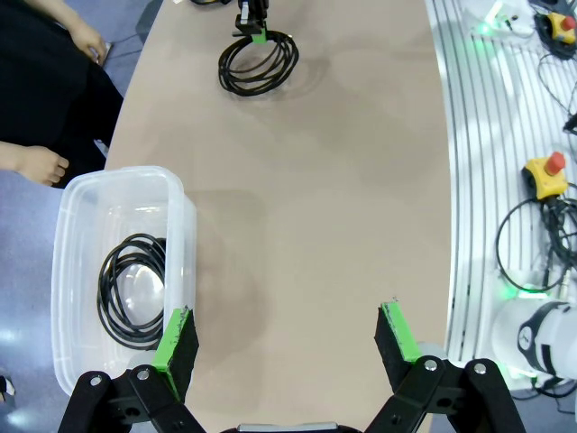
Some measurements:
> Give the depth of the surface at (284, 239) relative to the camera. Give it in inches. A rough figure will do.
18 in from the camera.
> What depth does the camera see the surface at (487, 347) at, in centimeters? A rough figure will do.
Maybe 51 cm.
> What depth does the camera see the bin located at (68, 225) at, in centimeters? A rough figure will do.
Around 42 cm.
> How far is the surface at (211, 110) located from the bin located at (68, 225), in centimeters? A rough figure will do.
It comes to 30 cm.
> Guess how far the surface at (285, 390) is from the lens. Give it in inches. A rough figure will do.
Depth: 17 in.
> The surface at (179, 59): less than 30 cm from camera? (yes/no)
No.
